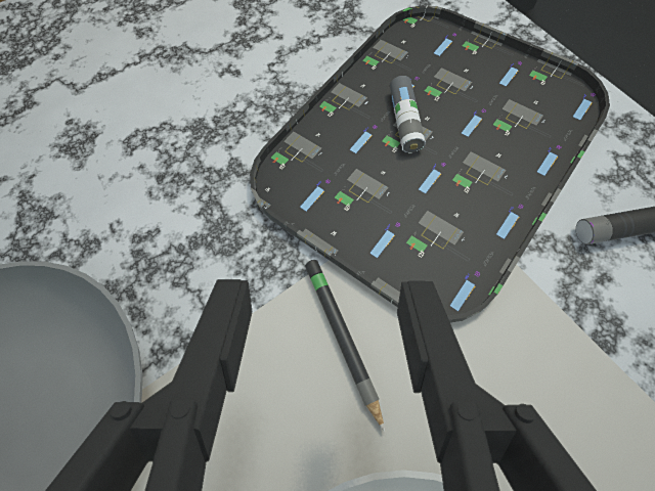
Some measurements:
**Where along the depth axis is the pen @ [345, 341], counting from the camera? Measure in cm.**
24.5 cm.

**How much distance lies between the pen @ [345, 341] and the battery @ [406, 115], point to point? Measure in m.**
0.180 m.

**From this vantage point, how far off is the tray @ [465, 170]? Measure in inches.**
11.7 in.

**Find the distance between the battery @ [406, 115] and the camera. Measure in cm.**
30.0 cm.

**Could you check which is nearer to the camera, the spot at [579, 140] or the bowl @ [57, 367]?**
The bowl @ [57, 367].

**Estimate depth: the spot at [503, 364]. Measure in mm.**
244 mm.

